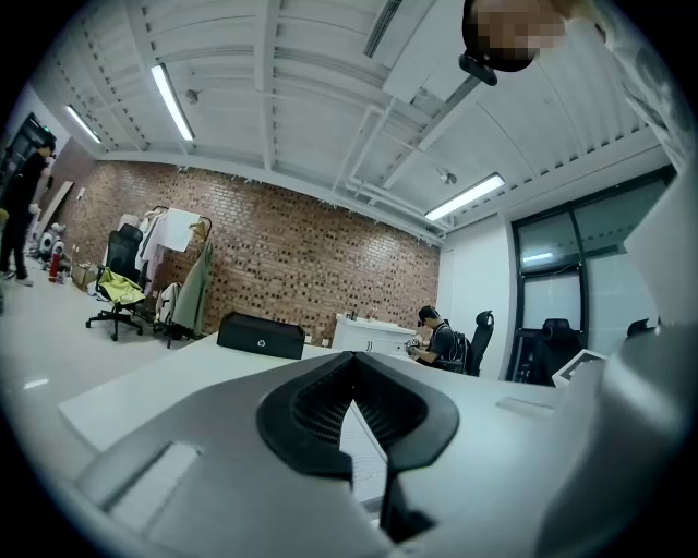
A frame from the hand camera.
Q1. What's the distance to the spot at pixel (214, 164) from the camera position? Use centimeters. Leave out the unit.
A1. 186.3

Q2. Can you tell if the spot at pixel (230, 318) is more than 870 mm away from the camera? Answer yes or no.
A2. No

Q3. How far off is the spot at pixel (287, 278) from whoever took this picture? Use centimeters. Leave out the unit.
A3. 212.0

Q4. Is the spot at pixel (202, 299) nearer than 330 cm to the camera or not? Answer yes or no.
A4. Yes

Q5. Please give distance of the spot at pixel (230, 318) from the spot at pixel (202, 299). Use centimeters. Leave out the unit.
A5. 173.4

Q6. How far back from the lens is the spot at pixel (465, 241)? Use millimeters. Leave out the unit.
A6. 2521

